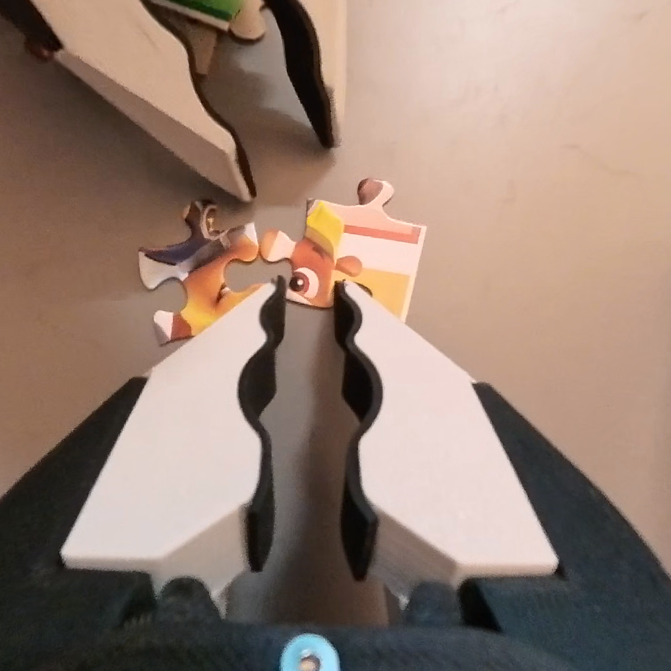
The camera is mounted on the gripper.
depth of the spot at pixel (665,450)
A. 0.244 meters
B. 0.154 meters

B. 0.154 meters

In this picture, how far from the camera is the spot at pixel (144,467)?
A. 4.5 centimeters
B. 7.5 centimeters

B. 7.5 centimeters

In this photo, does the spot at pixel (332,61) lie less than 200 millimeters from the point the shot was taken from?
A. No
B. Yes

B. Yes

